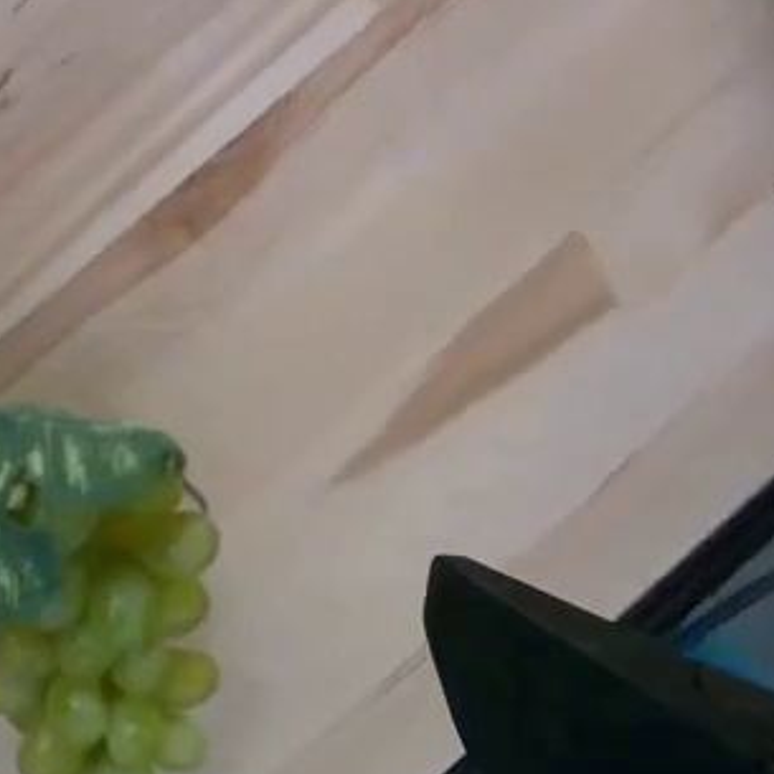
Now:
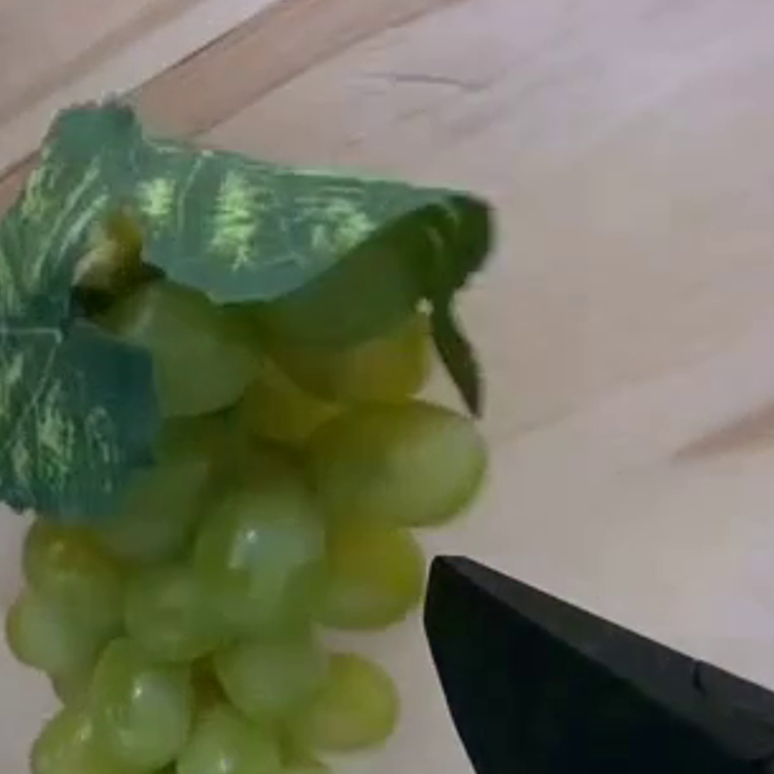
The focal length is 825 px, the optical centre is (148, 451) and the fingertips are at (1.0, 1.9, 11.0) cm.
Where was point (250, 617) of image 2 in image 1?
[125, 641]
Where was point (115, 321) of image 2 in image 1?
[26, 518]
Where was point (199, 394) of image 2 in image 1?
[73, 540]
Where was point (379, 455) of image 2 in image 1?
[165, 548]
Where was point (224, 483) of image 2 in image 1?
[95, 578]
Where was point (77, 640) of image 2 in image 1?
[32, 687]
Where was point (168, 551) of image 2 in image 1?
[76, 619]
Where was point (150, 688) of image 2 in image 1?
[81, 697]
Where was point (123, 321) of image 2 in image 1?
[29, 517]
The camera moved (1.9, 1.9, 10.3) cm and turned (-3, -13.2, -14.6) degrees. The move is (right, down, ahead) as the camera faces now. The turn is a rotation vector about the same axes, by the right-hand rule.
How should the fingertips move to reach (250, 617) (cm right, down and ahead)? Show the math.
Same point in image 1: (125, 641)
Lens distortion: small, but there's too little parallax to triangulate reliably
Estimated depth: about 10.8 cm
Right of the camera = (x - centre x) * depth / focal length = (250 - 148) * 10.8 / 825 = 1.3 cm
Down from the camera = (y - centre y) * depth / focal length = (617 - 451) * 10.8 / 825 = 2.2 cm
From the fingertips = (right, down, depth) - fingertips = (1.3, 2.2, 10.8) - (1.0, 1.9, 11.0) = (0.3, 0.3, -0.2) cm
Is that point where the fingertips would close? yes
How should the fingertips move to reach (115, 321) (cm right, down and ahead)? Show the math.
Same point in image 1: (26, 518)
Lens distortion: small
With the camera's turn undone = (26, 518) rotated by (3, 13.2, 14.6) degrees = (208, 466)
Shift in y = 466 - 321 = 145 px
Pixels from centre = 466 - 451 = 15 px
Depth = (focal length * move down - pixels from centre * move ahead) / shift = (825 * 1.9 - 15 * 10.3) / 145 = (1567.5 - 154.5) / 145 = 1413 / 145 = 9.7 cm
Right of the camera = (x - centre x) * depth / focal length = (115 - 148) * 9.7 / 825 = -0.4 cm
Down from the camera = (y - centre y) * depth / focal length = (321 - 451) * 9.7 / 825 = -1.5 cm
From the fingertips = (right, down, depth) - fingertips = (-0.4, -1.5, 9.7) - (1.0, 1.9, 11.0) = (-1.4, -3.4, -1.3) cm
Is that point where the fingertips would close? no
